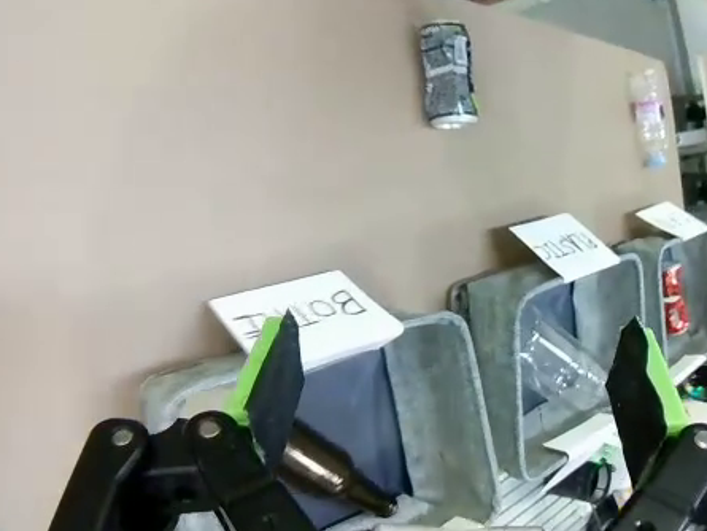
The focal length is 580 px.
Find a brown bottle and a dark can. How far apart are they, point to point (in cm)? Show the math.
Brown bottle: pixel (316, 466), depth ~ 45.1 cm
Dark can: pixel (452, 108), depth ~ 60.4 cm
Gap in the image plane ~ 34.5 cm
Depth gap = 60.4 - 45.1 = 15.3 cm
Straight-line distance = sqrt(gap in the image plane**2 + depth gap**2) = sqrt(34.5**2 + 15.3**2) = 37.7 cm
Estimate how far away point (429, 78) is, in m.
0.62
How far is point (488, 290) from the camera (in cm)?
60.7
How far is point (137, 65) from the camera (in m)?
0.43
